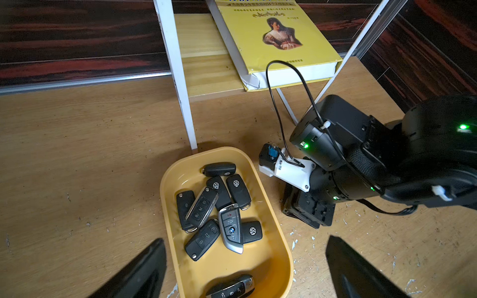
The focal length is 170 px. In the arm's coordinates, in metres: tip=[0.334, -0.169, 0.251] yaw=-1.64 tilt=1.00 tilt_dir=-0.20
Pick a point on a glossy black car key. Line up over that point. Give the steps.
Glossy black car key: pixel (239, 288)
Where the gripper would land: (218, 250)
Gap right in the picture ≈ 0.038 m
Gap up in the picture ≈ -0.050 m
Picture right, in the arm's axes = (cos(yaw), sin(yaw)) = (cos(-1.64), sin(-1.64)) = (-0.069, -0.998)
Picture up, in the arm's axes = (-sin(yaw), cos(yaw)) = (0.998, -0.069)
Move = gap right × picture right + gap up × picture up = 0.038 × (-0.069, -0.998) + (-0.050) × (0.998, -0.069) = (-0.053, -0.034) m
Target = tip + move = (0.334, -0.169) + (-0.053, -0.034) = (0.281, -0.203) m
Length of the move = √((-0.053)² + (-0.034)²) = 0.063 m
Lined up before moving (within 0.02 m)? 0.063 ≥ 0.02, so no
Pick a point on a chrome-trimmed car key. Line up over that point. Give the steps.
Chrome-trimmed car key: pixel (204, 203)
Where the gripper would land: (218, 250)
Gap right in the picture ≈ -0.032 m
Gap up in the picture ≈ 0.071 m
Picture right, in the arm's axes = (cos(yaw), sin(yaw)) = (cos(-1.64), sin(-1.64)) = (-0.069, -0.998)
Picture up, in the arm's axes = (-sin(yaw), cos(yaw)) = (0.998, -0.069)
Move = gap right × picture right + gap up × picture up = -0.032 × (-0.069, -0.998) + 0.071 × (0.998, -0.069) = (0.073, 0.027) m
Target = tip + move = (0.334, -0.169) + (0.073, 0.027) = (0.407, -0.142) m
Length of the move = √(0.073² + 0.027²) = 0.078 m
Lined up before moving (within 0.02 m)? 0.078 ≥ 0.02, so no
